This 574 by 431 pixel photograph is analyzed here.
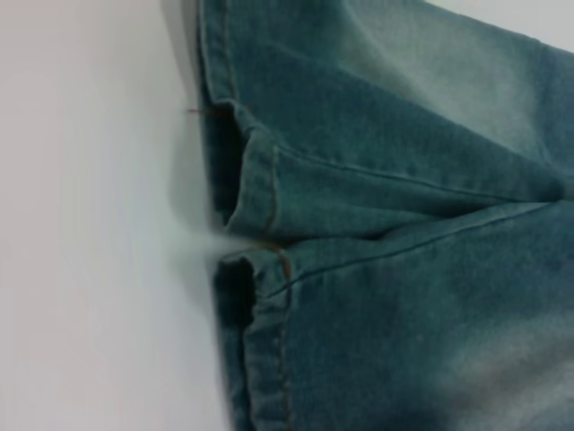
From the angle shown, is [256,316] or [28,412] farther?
[256,316]

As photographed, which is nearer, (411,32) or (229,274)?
(229,274)

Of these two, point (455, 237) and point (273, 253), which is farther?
point (455, 237)

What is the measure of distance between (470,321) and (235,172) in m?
0.15

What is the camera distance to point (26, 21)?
9.11 inches

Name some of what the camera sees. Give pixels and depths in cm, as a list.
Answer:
- shorts (260, 269): 22.2 cm

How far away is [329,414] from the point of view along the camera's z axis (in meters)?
0.24

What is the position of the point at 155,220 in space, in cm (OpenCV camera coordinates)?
(-5.3, 0.1, 23.0)

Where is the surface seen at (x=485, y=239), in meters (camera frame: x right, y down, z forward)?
(0.113, 0.012, 0.305)

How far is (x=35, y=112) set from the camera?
0.22 meters

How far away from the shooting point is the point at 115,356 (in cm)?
20.5

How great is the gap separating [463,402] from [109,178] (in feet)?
0.67

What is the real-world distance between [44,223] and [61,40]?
3.26 inches

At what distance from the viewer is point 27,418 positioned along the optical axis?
186mm

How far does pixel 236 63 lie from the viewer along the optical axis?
0.28 metres

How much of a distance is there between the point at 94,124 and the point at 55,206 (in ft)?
0.13

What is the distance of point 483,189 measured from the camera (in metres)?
0.34

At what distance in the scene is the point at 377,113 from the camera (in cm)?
31.3
